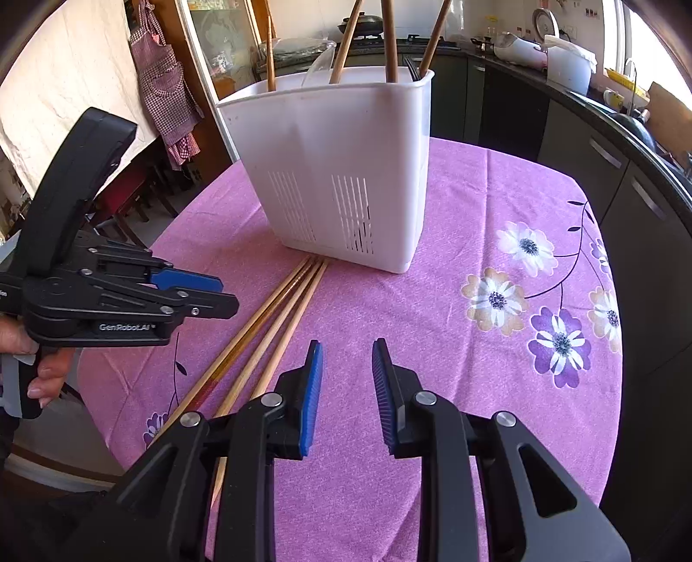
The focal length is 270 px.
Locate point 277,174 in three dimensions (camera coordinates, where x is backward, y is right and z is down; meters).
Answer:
(-0.180, -0.048, -0.081)

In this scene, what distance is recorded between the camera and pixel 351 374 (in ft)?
0.603

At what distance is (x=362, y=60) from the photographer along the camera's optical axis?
114.1 centimetres

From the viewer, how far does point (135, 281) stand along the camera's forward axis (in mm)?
150

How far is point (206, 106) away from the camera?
91.4cm

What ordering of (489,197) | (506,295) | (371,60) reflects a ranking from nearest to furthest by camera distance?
(506,295), (489,197), (371,60)

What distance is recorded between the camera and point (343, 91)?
0.357 ft

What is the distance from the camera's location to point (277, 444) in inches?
2.45

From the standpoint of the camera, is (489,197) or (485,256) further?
(489,197)

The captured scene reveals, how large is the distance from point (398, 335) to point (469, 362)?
58mm

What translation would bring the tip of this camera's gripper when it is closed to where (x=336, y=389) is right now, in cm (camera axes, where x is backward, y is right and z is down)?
(-4.9, -0.6, 3.7)

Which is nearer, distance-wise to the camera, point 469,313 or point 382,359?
point 382,359

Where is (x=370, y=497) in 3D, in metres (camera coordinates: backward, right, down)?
(-0.130, 0.017, 0.137)

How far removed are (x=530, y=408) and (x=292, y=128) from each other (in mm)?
248

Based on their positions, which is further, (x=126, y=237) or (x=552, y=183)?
(x=126, y=237)

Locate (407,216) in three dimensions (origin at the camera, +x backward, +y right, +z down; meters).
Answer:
(-0.169, 0.042, -0.046)

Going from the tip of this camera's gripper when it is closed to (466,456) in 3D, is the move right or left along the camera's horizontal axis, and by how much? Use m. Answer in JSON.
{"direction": "right", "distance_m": 0.031}

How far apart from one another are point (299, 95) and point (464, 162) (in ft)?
0.961

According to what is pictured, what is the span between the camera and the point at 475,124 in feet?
4.051

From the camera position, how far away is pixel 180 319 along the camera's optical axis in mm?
128

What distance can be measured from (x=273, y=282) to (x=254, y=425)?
7.40 inches

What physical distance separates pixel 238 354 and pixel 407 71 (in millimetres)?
245

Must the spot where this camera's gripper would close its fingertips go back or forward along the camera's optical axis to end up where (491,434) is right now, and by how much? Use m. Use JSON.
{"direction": "back", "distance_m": 0.067}

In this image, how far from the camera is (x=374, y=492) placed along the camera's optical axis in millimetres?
132

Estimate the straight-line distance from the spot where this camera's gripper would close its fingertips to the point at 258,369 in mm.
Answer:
99

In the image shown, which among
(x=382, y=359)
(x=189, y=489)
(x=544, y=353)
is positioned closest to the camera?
(x=189, y=489)

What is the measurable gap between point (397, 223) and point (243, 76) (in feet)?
5.247
